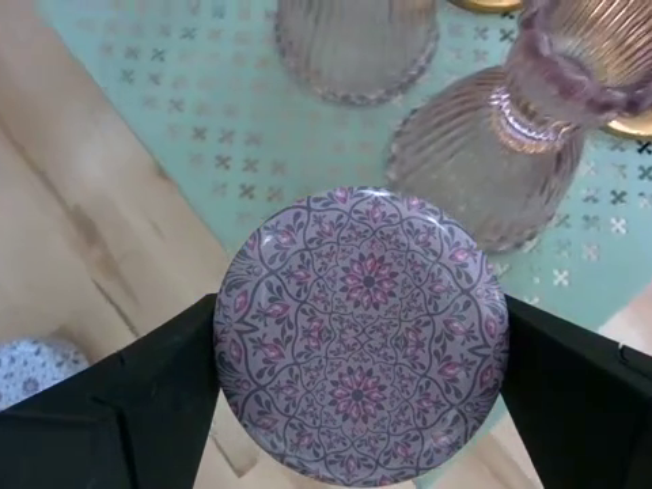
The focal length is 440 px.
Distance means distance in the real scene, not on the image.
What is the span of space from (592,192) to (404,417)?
13.9cm

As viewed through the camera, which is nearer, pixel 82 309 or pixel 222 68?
pixel 222 68

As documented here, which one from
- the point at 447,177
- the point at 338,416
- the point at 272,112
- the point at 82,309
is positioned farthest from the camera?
the point at 82,309

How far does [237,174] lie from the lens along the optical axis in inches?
6.92

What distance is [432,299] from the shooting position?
0.282 ft

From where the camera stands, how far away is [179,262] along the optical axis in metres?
0.308

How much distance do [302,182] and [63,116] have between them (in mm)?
249

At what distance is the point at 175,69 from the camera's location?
0.601 feet

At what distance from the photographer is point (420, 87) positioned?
7.20 inches

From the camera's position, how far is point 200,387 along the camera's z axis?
0.278 feet

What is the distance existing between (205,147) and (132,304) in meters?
0.172

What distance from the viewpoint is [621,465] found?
6.6 centimetres

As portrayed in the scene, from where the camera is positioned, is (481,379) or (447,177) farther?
(447,177)

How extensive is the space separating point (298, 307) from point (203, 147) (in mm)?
114

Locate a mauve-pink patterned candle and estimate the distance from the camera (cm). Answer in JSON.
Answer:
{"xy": [363, 333], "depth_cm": 8.6}

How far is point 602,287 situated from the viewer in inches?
6.67

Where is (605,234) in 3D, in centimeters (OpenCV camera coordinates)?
(10.9, -0.4, 17.3)

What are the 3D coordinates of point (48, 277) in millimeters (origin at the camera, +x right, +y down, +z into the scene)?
(-194, 23, 305)
